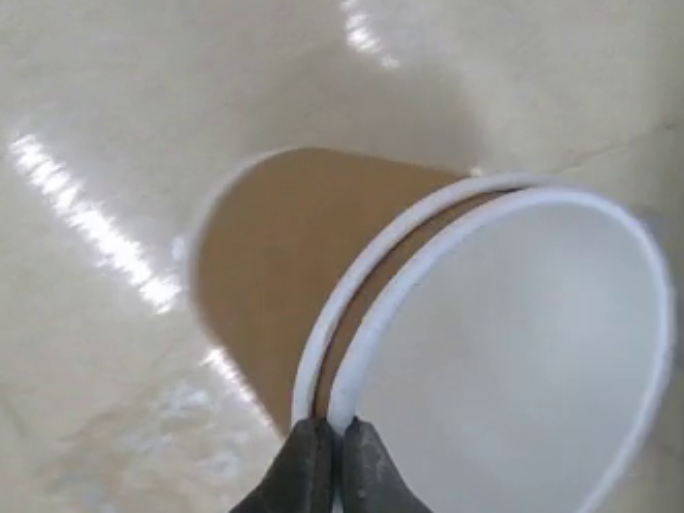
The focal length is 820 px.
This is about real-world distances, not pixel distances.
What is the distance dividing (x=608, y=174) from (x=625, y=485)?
12.8cm

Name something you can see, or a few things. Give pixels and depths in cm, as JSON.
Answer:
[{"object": "tan paper cup", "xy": [292, 253], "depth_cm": 19.7}]

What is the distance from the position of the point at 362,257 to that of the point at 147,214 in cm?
15.2

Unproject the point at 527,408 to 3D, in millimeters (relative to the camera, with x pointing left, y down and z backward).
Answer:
(-45, 37, -195)

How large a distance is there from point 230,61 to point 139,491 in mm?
166

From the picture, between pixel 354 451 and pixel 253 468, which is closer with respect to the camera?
pixel 354 451

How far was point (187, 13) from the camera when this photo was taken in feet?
0.856

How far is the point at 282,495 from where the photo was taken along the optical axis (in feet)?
0.329

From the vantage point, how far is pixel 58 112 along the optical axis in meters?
0.268

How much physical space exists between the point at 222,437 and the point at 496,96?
15.8 cm

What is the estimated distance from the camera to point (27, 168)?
0.894 feet

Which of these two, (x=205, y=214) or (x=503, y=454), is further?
(x=205, y=214)

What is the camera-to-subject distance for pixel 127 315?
0.290 metres

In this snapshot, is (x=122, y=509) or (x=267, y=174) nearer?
(x=267, y=174)

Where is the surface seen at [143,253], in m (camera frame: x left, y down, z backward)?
(0.069, -0.001, -0.283)

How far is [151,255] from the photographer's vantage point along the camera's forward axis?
0.283 meters

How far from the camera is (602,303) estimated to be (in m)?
0.182

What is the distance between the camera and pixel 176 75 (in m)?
0.266
